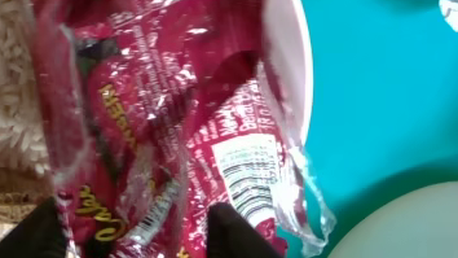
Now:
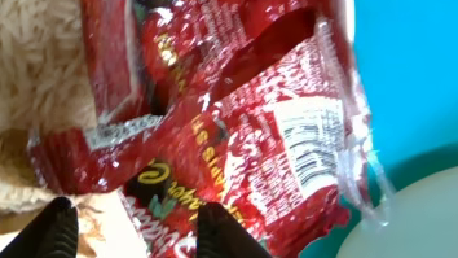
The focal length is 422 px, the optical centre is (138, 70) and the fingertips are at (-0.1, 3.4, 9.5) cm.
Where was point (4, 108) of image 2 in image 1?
out of view
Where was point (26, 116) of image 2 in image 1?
[4, 154]
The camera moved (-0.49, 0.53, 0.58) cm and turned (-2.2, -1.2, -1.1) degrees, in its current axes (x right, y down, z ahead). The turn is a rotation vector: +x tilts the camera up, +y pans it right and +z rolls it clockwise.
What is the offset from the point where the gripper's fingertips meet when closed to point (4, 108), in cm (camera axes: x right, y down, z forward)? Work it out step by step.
In image 1: out of view, so can't triangulate
Depth by eye ≈ 9.7 cm
Right of the camera = (x - centre x) · depth / focal length = (4 - 138) · 9.7 / 422 = -3.1 cm
Down from the camera = (y - centre y) · depth / focal length = (108 - 70) · 9.7 / 422 = 0.9 cm
Offset = (right, down, depth) - fingertips = (-3.1, 0.9, 9.7) - (-0.1, 3.4, 9.5) = (-3.0, -2.5, 0.2) cm
Would closing now pinch that exact spot? no
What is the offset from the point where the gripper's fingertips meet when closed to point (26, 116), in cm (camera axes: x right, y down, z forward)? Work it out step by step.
In image 1: (4, 154)
Lens distortion: small, but the shift is too small to rely on once the turn is undone
Depth by eye ≈ 10.0 cm
Right of the camera = (x - centre x) · depth / focal length = (26 - 138) · 10.0 / 422 = -2.7 cm
Down from the camera = (y - centre y) · depth / focal length = (116 - 70) · 10.0 / 422 = 1.1 cm
Offset = (right, down, depth) - fingertips = (-2.7, 1.1, 10.0) - (-0.1, 3.4, 9.5) = (-2.6, -2.3, 0.5) cm
Would closing now pinch that exact spot? no
